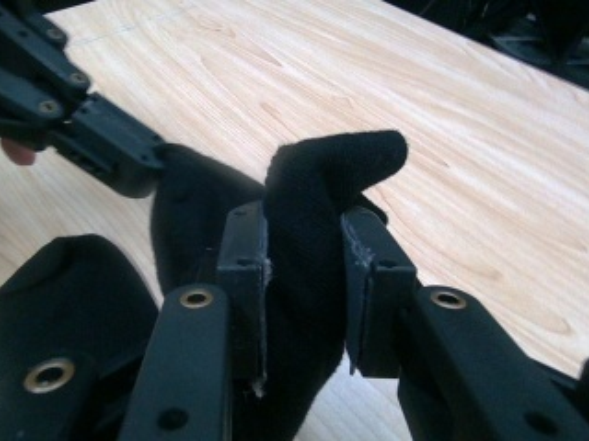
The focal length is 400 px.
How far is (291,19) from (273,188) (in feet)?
1.354

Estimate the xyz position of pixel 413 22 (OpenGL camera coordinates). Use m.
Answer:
(0.130, 0.219, -0.454)

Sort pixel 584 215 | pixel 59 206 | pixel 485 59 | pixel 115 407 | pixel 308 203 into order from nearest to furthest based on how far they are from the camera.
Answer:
1. pixel 115 407
2. pixel 308 203
3. pixel 59 206
4. pixel 584 215
5. pixel 485 59

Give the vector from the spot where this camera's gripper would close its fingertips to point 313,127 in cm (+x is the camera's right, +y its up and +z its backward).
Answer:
(1.6, 8.0, -20.7)

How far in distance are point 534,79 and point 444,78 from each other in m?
0.088

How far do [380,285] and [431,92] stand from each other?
33.3cm

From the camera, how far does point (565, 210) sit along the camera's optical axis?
287 millimetres

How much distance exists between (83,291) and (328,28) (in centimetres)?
36.5

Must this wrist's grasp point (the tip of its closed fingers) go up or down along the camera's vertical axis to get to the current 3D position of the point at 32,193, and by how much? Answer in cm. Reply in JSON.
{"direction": "up", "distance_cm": 2.4}

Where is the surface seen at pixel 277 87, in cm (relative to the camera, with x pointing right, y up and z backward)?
(-1.6, 11.8, -35.2)

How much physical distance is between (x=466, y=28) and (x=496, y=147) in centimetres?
161.9

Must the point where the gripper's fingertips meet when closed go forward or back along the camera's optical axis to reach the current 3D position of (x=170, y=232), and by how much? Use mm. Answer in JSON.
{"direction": "forward", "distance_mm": 27}

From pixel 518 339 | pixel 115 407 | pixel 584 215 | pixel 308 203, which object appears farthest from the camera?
pixel 584 215

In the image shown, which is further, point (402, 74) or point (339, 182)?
point (402, 74)

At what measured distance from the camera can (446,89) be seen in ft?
1.225

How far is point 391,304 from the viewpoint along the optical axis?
0.079 m

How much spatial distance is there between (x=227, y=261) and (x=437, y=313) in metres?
0.038

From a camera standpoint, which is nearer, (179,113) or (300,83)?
(179,113)

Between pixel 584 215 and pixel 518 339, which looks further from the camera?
pixel 584 215

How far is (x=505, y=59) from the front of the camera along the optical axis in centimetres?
41.7

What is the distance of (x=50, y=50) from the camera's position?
14.6 cm

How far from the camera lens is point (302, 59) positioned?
0.384 m

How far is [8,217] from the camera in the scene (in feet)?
0.769

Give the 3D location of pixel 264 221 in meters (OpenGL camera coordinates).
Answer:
(-0.007, 0.000, -0.088)

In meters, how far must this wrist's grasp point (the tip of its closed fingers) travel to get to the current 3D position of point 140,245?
0.150

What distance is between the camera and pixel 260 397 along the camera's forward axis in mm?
83

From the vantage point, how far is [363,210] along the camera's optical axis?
9.8cm
